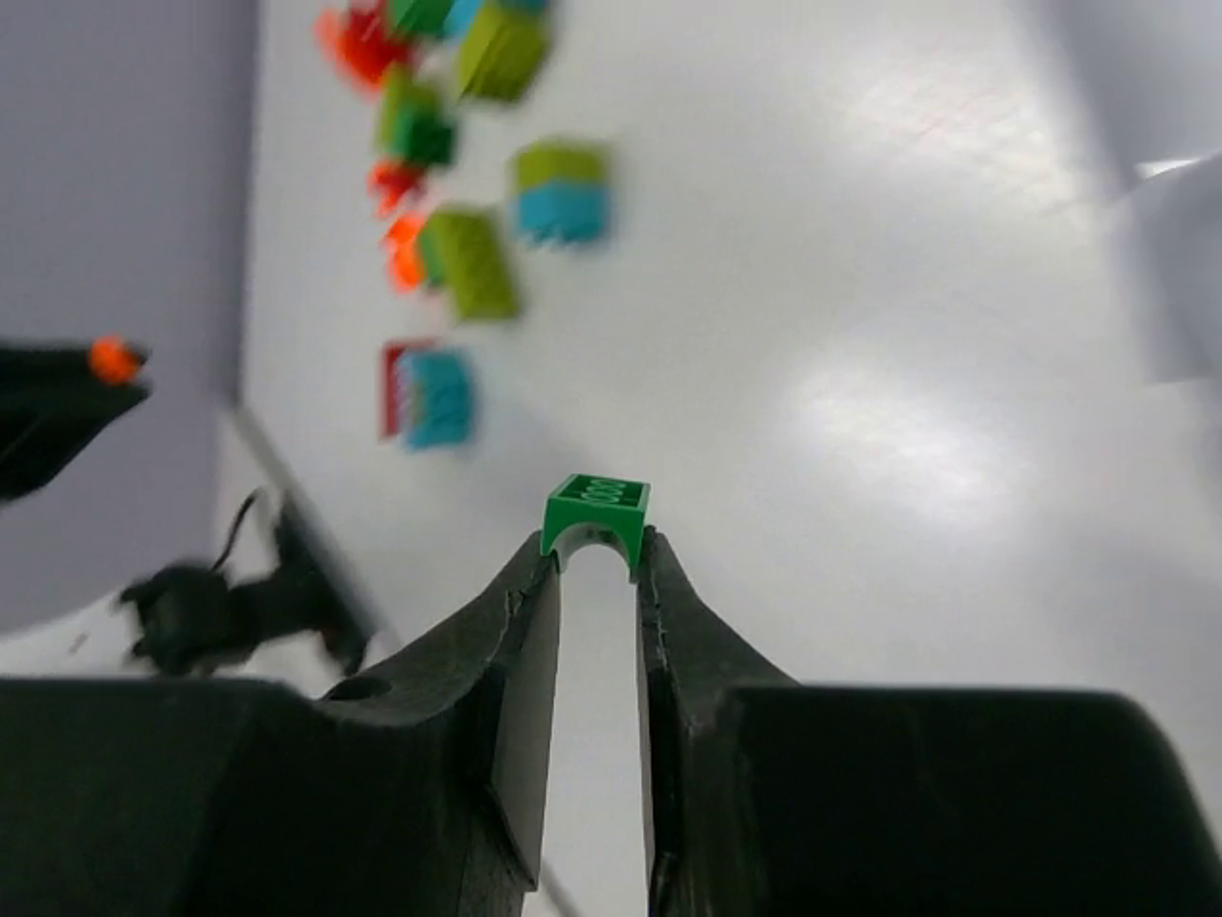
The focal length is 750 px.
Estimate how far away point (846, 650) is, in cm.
28.7
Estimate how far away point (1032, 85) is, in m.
0.218
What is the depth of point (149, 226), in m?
0.723
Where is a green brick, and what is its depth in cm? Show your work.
Position in the image: (592, 511)
Edge pixels: (544, 514), (642, 531)
Span in pixels = sqrt((642 - 544)^2 + (531 - 514)^2) = 99 px
True span ≈ 1.8 cm
Distance from the camera = focal length * true span / span in pixels = 750 * 1.8 / 99 = 13.6 cm
